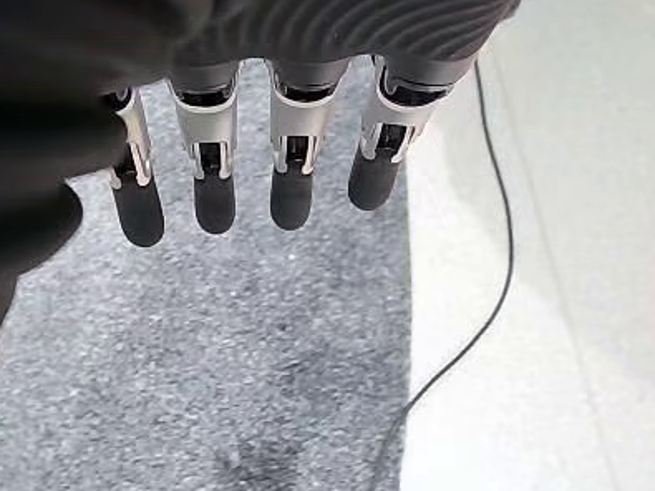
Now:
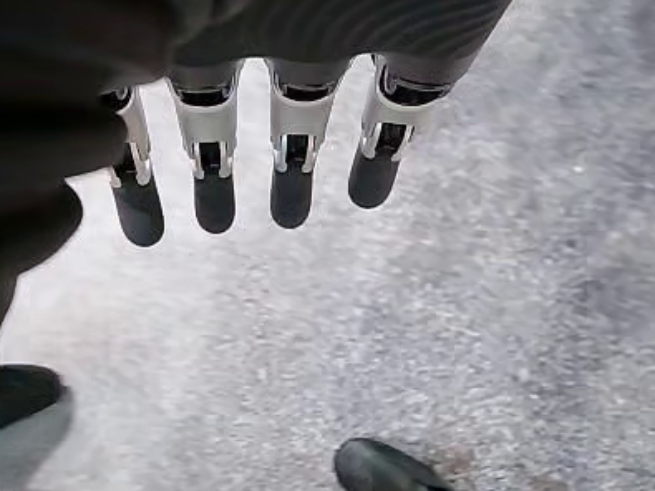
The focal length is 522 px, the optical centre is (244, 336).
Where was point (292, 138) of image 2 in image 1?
on the gripper
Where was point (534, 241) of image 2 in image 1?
[251, 322]
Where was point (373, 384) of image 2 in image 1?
[83, 477]
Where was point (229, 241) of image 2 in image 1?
out of view
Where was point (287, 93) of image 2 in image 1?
on the gripper
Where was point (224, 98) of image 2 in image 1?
on the gripper
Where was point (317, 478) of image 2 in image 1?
out of view
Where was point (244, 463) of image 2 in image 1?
out of view
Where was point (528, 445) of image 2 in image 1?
out of view
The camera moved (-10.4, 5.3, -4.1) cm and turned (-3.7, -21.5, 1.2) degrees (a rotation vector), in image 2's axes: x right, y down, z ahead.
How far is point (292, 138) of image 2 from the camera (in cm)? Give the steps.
Same point in image 1: it moves with the camera, so can't triangulate
Depth by eye ~ 16.6 cm
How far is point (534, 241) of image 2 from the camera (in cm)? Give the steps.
Same point in image 1: (251, 322)
Lens distortion: small
With the camera's turn undone = (251, 322) rotated by (3.7, 21.5, -1.2) degrees = (458, 283)
Parallax in x = 458 - 534 = -76 px
Pixels from centre = 458 - 244 = 214 px
Depth = (focal length * move right - pixels from centre * move ahead) / parallax = (522 * (-10.4) - 214 * (-4.1)) / (-76) = (-5428.8 - (-877.4)) / (-76) = -4551.4 / (-76) = 59.9 cm
